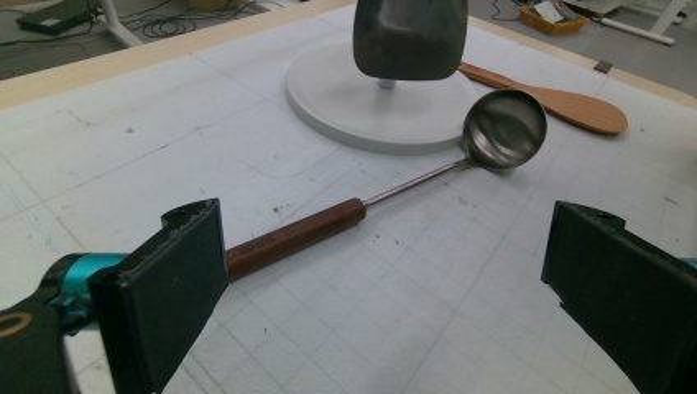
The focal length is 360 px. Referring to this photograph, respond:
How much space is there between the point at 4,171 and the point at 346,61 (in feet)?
1.041

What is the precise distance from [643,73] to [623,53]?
260 millimetres

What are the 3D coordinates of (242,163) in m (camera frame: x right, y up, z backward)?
(-0.085, 0.027, -0.287)

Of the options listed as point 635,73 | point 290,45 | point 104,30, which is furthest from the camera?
point 635,73

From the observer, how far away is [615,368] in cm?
20.4

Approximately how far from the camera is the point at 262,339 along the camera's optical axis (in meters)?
0.193

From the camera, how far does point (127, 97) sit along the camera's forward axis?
0.333 meters

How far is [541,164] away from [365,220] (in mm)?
188

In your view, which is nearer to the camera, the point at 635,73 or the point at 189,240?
the point at 189,240

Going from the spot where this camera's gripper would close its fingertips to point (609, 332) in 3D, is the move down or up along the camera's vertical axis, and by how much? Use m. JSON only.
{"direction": "down", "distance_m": 0.020}

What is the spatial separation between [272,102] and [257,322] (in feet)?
0.741

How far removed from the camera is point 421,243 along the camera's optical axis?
0.251 m

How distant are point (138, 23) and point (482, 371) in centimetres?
212.9

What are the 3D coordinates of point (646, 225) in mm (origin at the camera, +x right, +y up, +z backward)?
(244, -24, -290)

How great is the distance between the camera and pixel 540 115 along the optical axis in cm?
28.8

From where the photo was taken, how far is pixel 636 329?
0.209ft

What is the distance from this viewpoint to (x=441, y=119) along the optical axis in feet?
1.138

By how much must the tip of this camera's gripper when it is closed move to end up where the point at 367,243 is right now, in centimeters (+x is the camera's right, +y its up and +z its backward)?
(0.3, -2.5, -13.2)

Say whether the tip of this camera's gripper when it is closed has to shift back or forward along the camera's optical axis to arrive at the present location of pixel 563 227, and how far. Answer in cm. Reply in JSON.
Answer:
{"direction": "back", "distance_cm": 2.9}

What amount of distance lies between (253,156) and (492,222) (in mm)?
197

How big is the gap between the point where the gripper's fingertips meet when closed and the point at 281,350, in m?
0.116

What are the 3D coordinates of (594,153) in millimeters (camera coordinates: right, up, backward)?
(247, 44, -356)

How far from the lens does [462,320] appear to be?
0.700 feet

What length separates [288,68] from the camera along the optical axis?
40.6 cm

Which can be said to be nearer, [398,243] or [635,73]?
[398,243]

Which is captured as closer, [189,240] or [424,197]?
[189,240]

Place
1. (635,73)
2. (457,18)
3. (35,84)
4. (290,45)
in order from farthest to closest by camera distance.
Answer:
(635,73) → (290,45) → (35,84) → (457,18)
